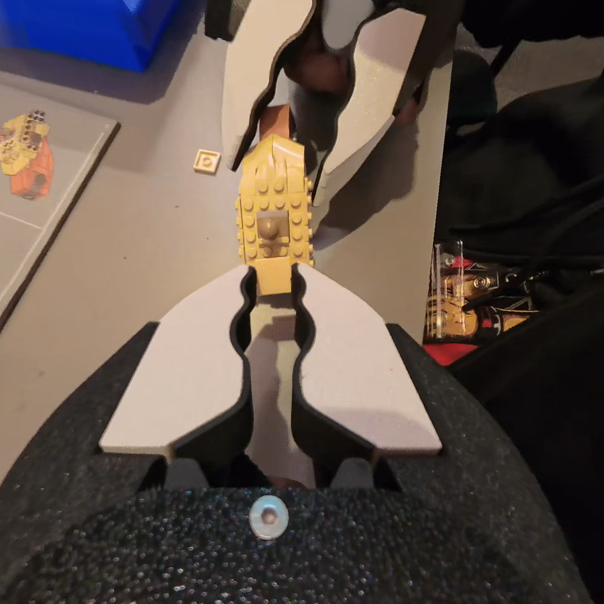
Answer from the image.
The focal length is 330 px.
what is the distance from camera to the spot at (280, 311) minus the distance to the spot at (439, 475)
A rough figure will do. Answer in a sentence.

The distance from the camera to the spot at (280, 311) exceeds that to the spot at (439, 475) by 14 centimeters.

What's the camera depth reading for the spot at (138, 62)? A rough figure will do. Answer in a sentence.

The z-distance from the camera to the spot at (138, 62) is 23 centimeters.

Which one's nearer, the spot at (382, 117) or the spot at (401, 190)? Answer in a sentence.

In this photo, of the spot at (382, 117) and the spot at (401, 190), the one closer to the camera is the spot at (382, 117).

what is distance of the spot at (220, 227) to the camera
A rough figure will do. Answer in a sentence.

The z-distance from the camera to the spot at (220, 227) is 22 centimeters.

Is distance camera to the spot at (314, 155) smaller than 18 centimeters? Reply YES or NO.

NO.

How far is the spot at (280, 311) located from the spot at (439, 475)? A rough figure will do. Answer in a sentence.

The actual distance between the spot at (280, 311) and the spot at (439, 475) is close to 15 centimeters.

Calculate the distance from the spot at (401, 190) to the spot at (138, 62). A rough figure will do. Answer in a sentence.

The distance of the spot at (401, 190) from the spot at (138, 62) is about 22 centimeters.

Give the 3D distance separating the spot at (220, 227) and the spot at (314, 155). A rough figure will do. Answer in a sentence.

The Euclidean distance from the spot at (220, 227) to the spot at (314, 155) measures 8 centimeters.

